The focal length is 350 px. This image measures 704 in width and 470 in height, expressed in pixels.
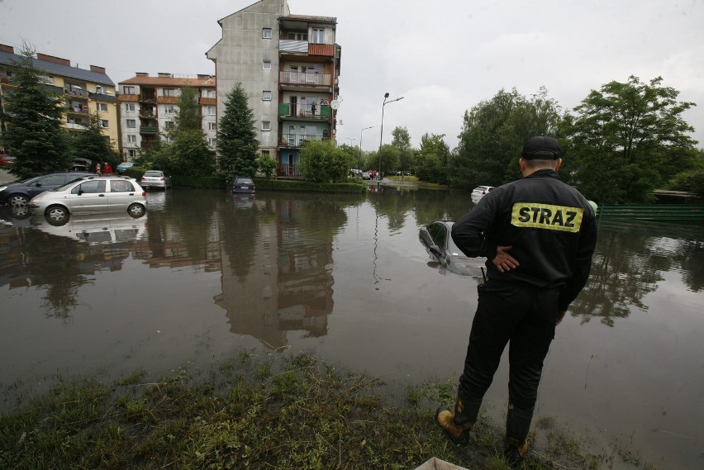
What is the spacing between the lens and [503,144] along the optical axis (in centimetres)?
3731

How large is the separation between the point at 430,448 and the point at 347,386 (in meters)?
1.12

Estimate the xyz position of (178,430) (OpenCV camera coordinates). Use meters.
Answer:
(-1.41, 1.58, 2.80)

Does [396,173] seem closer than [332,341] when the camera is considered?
No

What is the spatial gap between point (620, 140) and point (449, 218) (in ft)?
38.8

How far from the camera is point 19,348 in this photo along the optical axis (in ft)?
13.6

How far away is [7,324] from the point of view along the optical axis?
15.7 feet

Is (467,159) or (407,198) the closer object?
(407,198)

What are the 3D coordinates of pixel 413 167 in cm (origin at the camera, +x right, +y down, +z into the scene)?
(1230, -1354, 6931)

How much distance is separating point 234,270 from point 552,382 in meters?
6.24

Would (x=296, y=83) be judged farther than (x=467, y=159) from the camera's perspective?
No

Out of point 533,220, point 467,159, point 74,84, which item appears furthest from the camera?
point 74,84

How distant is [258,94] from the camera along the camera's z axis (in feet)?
114

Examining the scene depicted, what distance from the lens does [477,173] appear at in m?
39.9

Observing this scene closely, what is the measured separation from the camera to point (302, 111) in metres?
35.3

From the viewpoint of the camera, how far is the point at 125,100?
54750mm

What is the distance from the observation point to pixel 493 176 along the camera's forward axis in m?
39.1

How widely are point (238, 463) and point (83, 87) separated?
2772 inches

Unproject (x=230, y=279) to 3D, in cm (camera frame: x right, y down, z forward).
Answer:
(-250, 92, 712)

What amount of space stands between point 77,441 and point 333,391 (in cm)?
209

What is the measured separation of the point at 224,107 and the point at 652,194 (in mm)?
36687

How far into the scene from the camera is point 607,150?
2162 cm

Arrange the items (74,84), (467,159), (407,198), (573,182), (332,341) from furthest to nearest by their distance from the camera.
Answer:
(74,84)
(467,159)
(407,198)
(573,182)
(332,341)
